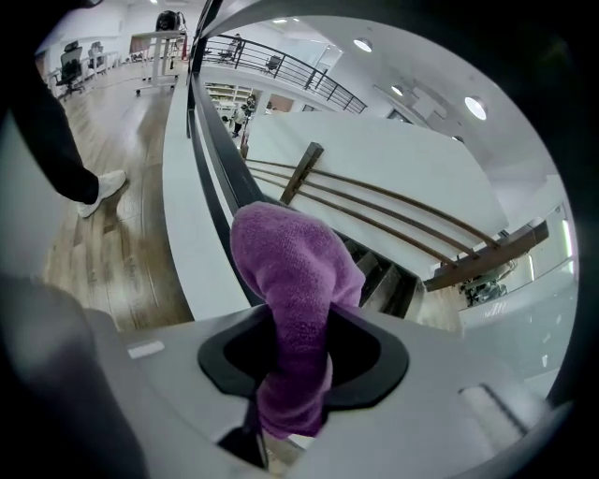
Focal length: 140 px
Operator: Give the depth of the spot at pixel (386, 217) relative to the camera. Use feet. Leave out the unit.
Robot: 4.3
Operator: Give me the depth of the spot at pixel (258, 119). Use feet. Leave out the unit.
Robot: 8.2
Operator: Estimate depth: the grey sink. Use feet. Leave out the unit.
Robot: Not in frame
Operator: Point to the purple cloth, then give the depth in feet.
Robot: (294, 272), 0.3 ft
